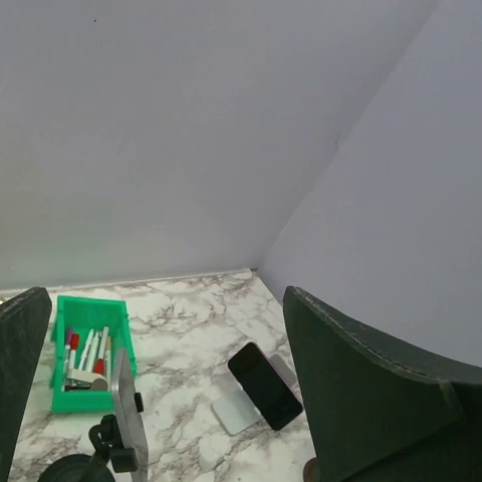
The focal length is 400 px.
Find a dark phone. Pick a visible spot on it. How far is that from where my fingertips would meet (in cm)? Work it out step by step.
Where the fingertips would meet: pixel (166, 295), depth ≈ 14.9 cm
Dark phone: pixel (266, 389), depth ≈ 68.8 cm
Ahead = object depth - fingertip depth = 68.8 - 14.9 = 53.9 cm
Right of the fingertips ≈ 15.1 cm
Down from the fingertips ≈ 23.2 cm
Distance = sqrt(ahead^2 + right^2 + down^2) = sqrt(53.9^2 + 15.1^2 + 23.2^2) = 60.6 cm
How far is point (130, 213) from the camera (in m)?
0.742
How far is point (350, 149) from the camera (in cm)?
88.3
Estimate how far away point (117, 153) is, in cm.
63.4
